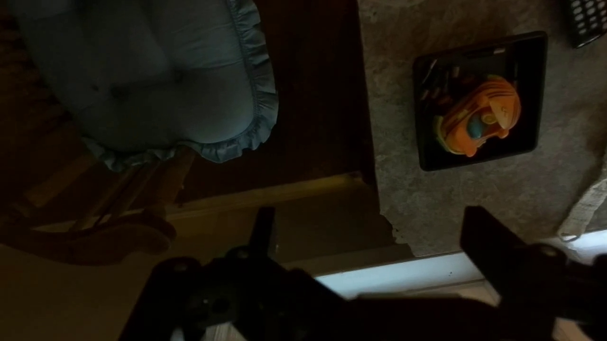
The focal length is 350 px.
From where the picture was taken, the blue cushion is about six hundred thirty-one millimetres away.
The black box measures one hundred eighty-two millimetres across.
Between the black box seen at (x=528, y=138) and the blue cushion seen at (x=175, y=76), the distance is five hundred ninety-five millimetres.
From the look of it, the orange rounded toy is four hundred eighty-one millimetres from the camera.
